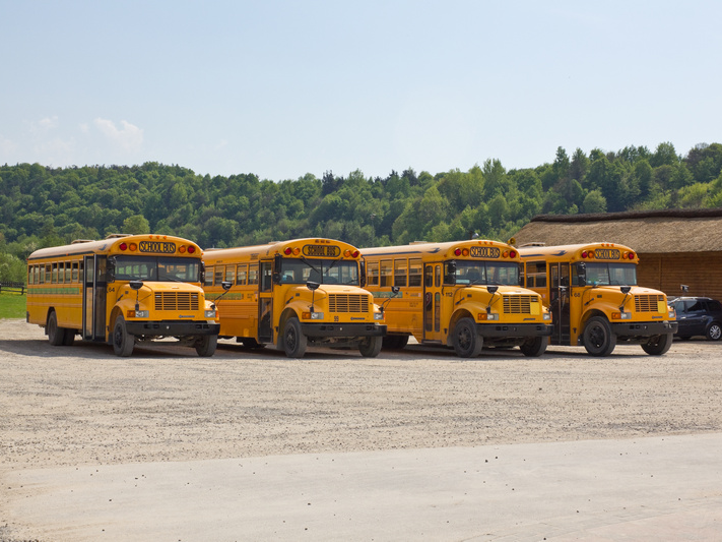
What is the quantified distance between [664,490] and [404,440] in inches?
123

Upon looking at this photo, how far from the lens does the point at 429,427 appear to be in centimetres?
1153

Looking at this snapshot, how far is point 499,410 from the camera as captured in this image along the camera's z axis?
43.0 feet

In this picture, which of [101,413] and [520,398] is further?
[520,398]

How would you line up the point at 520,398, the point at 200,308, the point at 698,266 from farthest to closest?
1. the point at 698,266
2. the point at 200,308
3. the point at 520,398

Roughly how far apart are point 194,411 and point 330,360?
32.5 ft

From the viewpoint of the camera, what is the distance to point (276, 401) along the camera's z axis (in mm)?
13919

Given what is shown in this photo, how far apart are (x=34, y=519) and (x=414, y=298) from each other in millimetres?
18532

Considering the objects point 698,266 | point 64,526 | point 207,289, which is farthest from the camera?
point 698,266

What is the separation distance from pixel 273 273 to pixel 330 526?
54.7ft

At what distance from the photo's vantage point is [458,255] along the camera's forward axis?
24.0 metres

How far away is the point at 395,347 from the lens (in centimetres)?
2797

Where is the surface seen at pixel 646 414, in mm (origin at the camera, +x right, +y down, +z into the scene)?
(3598, 1805, 12868)

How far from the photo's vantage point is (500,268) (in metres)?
24.3

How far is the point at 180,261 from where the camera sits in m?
23.6

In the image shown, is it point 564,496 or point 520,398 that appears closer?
point 564,496

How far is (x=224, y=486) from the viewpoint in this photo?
26.4ft

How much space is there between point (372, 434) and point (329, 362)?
10.8m

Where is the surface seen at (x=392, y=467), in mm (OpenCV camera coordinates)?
(276, 1719, 8946)

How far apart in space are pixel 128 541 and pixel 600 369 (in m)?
15.1

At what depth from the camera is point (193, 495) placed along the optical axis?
25.3 ft

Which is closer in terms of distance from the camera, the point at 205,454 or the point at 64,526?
the point at 64,526

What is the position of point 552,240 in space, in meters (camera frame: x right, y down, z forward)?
(7.53, -1.20, 40.05)
